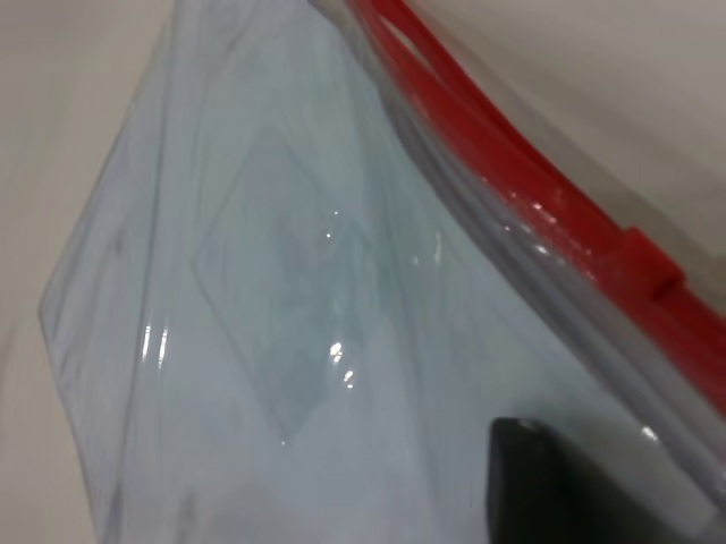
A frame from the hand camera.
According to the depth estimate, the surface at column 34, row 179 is 15.9 inches from the camera.
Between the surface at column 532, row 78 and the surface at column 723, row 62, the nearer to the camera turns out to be the surface at column 723, row 62.
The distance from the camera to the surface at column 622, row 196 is 5.7 inches.
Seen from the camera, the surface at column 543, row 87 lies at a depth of 6.3 inches.
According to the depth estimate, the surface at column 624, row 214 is 5.6 inches from the camera.
